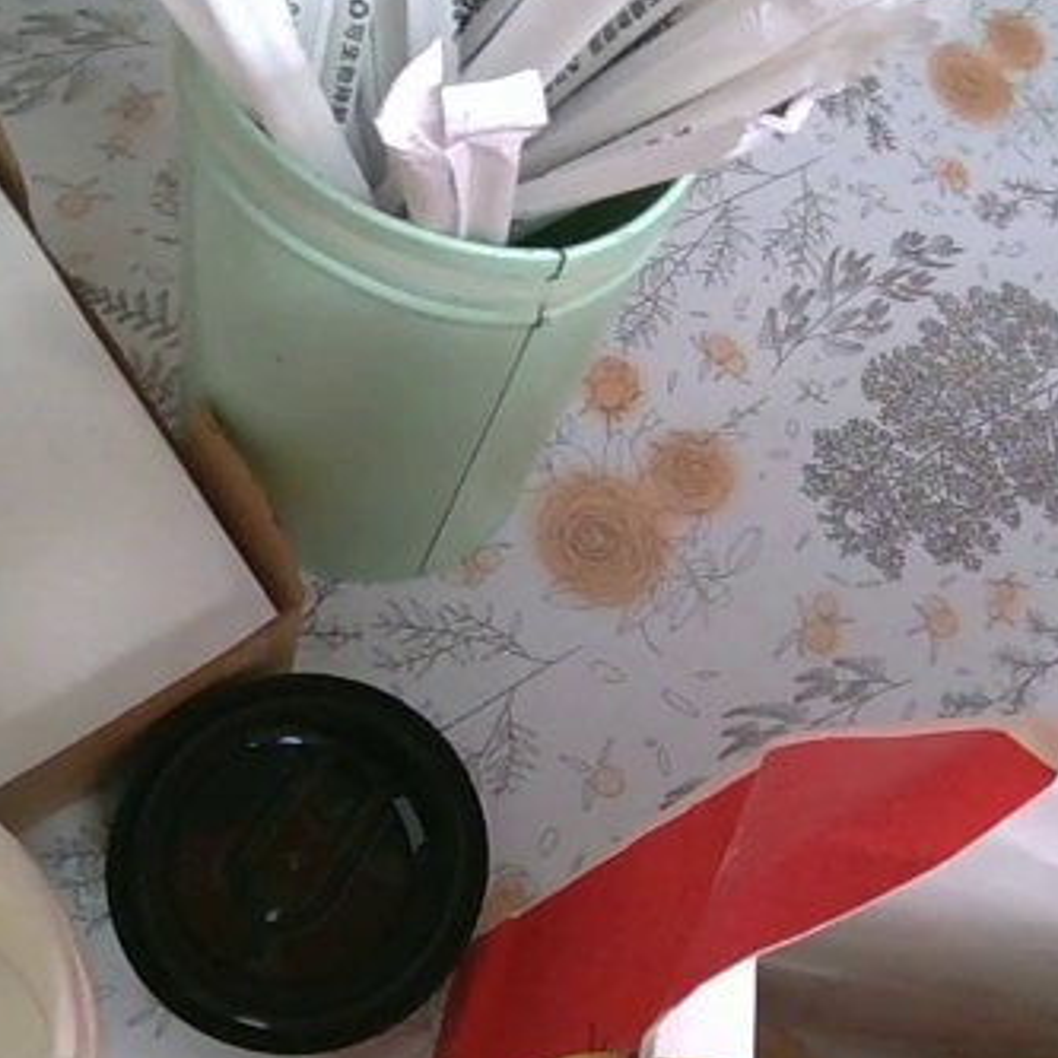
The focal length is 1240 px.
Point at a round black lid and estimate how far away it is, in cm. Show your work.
Position in the image: (300, 827)
Endpoints: (237, 1044), (357, 683)
Apparent span = √((357 − 237)² + (1044 − 683)²) = 380 px
Physical span ≈ 9.0 cm
Distance from the camera = focal length × physical span ÷ apparent span = 1240 × 9.0 ÷ 380 = 29.4 cm
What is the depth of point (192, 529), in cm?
30.8
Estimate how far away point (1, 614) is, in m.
0.29
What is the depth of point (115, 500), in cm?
30.6
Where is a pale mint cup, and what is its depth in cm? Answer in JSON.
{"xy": [392, 366], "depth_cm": 25.8}
